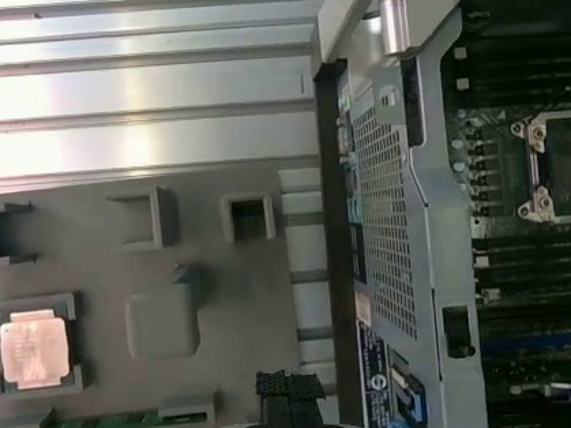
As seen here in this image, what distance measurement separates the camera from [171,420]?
345 mm

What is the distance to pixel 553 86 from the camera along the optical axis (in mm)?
371

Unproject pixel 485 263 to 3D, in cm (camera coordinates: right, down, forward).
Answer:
(12.6, 3.1, 34.9)

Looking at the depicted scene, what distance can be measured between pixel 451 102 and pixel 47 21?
285 mm

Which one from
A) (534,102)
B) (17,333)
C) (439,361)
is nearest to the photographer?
(439,361)

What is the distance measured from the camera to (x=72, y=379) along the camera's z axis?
1.137 feet

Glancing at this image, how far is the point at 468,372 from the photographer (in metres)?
0.21

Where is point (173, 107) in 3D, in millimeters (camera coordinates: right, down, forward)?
(-78, -75, 370)

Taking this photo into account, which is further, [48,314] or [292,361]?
[292,361]

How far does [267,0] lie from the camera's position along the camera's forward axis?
375 mm

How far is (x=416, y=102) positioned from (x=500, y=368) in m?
0.18

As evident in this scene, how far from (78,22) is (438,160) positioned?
27.5 cm

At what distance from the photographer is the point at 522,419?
0.37 meters

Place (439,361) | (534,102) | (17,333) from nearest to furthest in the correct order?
(439,361), (17,333), (534,102)

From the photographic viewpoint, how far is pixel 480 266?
35.0 centimetres

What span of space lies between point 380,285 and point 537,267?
141 millimetres

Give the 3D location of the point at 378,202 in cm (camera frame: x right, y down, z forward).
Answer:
(4.8, -0.6, 28.5)

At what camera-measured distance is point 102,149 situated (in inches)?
14.41

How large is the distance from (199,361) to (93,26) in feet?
0.80

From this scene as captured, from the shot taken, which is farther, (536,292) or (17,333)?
(536,292)

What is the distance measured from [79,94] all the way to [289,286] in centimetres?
19.7

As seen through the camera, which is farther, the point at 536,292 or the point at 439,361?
the point at 536,292

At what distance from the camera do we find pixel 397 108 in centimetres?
22.6
